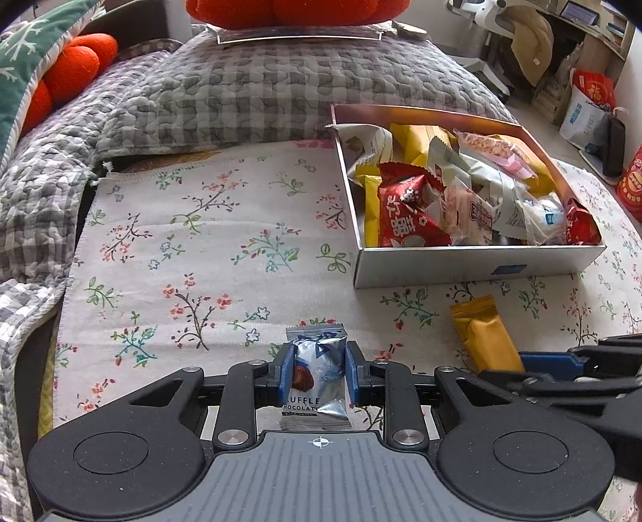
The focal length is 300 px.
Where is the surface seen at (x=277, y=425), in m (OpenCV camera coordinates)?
(-0.026, 0.085, 0.156)

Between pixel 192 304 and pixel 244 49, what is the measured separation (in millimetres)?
341

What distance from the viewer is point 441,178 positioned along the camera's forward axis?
199 millimetres

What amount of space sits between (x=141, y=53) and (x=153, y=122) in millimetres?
397

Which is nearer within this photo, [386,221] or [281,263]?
[386,221]

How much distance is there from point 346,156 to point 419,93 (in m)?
0.15

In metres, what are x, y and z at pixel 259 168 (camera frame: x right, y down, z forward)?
(-0.060, -0.104, 0.269)

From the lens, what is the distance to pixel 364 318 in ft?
0.65

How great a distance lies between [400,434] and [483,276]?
0.18 m

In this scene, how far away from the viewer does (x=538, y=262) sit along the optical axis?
194mm

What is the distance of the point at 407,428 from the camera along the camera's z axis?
64 mm

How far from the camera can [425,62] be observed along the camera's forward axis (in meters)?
0.31

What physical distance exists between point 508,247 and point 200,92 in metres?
0.33

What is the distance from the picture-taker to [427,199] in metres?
0.17

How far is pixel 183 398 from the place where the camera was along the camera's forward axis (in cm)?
7.4

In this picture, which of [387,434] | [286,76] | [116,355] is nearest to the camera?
[387,434]

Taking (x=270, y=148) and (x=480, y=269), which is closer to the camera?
(x=480, y=269)

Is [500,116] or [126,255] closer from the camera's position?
[126,255]

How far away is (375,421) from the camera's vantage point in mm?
162

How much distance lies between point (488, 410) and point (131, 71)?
604 millimetres

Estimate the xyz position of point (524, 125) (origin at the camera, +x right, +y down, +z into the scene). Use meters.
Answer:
(1.025, -0.771, 1.112)

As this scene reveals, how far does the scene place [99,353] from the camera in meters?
0.17

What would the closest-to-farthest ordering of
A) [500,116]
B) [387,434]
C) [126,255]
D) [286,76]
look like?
[387,434], [126,255], [286,76], [500,116]
